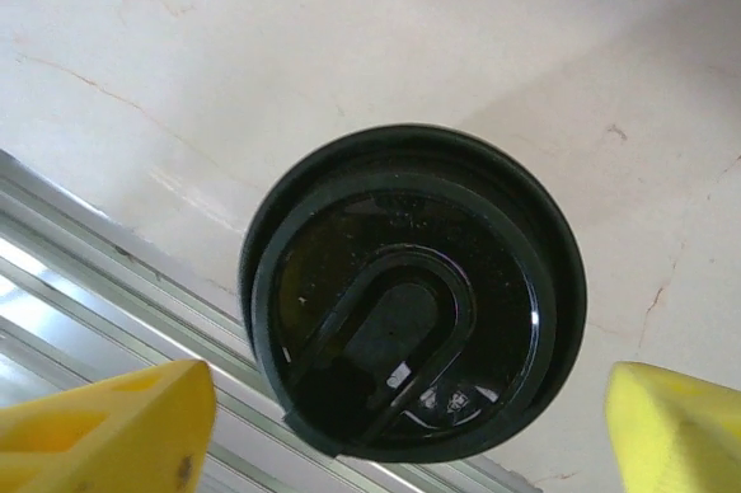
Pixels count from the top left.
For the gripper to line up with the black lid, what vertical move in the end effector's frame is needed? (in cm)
Up: 0.5cm
